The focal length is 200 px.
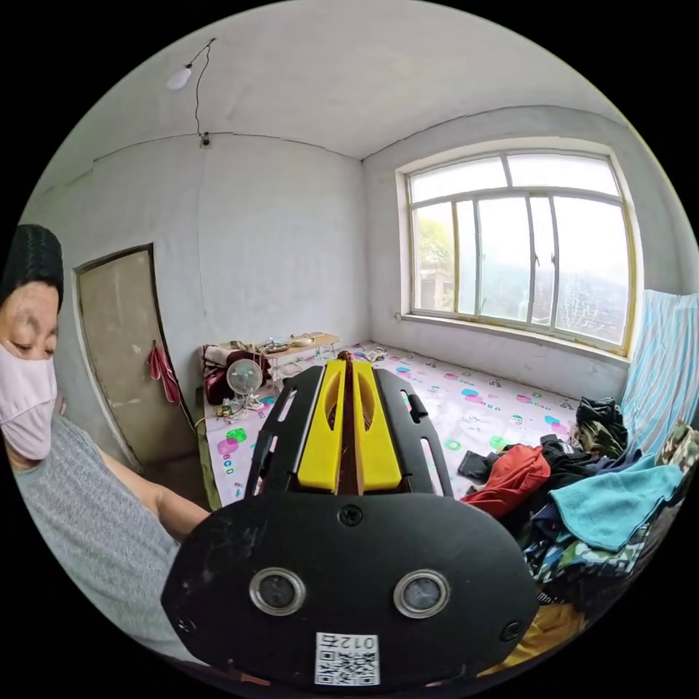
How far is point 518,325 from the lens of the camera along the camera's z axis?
1.53 meters

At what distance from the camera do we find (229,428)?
3.698 ft

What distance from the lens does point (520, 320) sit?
1.53m

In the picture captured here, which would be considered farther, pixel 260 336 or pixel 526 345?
pixel 260 336

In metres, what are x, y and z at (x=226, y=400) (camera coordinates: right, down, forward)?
(-0.940, 0.335, 1.350)

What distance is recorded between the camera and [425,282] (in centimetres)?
223.3

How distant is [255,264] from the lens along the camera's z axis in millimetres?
1707

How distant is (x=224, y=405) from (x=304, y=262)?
1598 mm

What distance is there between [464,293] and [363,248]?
1.39 meters

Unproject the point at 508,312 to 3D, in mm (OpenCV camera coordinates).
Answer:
(1539, -416, 1612)

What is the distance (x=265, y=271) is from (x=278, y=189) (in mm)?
895

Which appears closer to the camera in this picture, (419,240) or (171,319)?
(171,319)

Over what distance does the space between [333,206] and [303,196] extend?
0.39m

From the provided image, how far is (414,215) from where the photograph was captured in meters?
2.04

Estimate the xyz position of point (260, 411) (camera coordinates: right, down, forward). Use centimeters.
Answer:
(-63.9, 39.1, 132.8)

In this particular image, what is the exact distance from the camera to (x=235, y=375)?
1260mm

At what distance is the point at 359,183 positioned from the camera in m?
2.13

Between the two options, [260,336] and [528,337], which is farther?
[260,336]

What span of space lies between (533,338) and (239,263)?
2.69 meters

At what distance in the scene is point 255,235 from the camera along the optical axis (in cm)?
162.4

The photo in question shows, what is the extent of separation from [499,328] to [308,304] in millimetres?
1975
